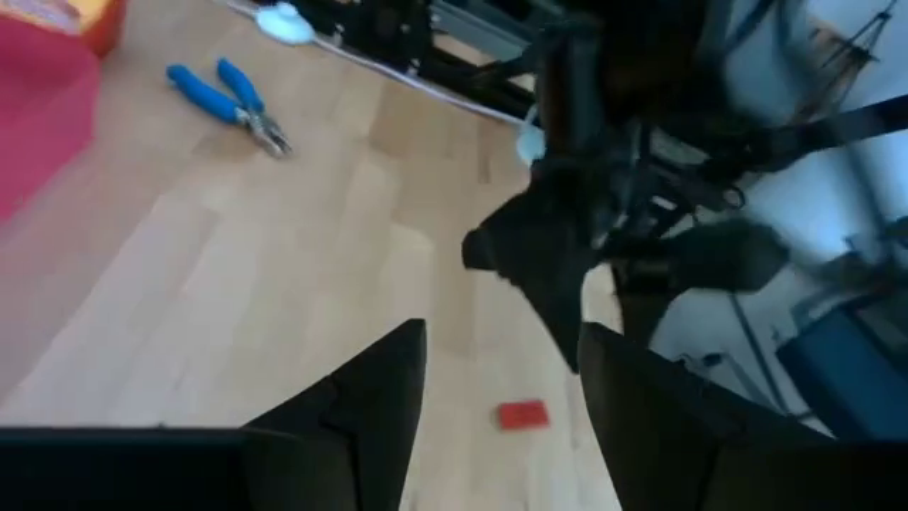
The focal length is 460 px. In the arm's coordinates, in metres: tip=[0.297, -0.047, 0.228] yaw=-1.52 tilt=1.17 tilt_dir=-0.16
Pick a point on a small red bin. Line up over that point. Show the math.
Small red bin: at (48, 64)
Spot straight below the gripper: below the picture
Error right in the picture: about -0.271 m
Error up in the picture: about 0.291 m
Picture right, in the arm's axes = (cos(yaw), sin(yaw)) = (cos(-1.52), sin(-1.52)) = (0.051, -0.999)
Picture up, in the arm's axes = (-sin(yaw), cos(yaw)) = (0.999, 0.051)
Move = error right * picture right + error up * picture up = -0.271 * (0.051, -0.999) + 0.291 * (0.999, 0.051) = (0.277, 0.286) m
Goal = tip + move = (0.297, -0.047) + (0.277, 0.286) = (0.574, 0.239) m
Length of the move = sqrt(0.277^2 + 0.286^2) = 0.398 m
Already lined up (within 0.02 m)? 0.398 >= 0.02, so no
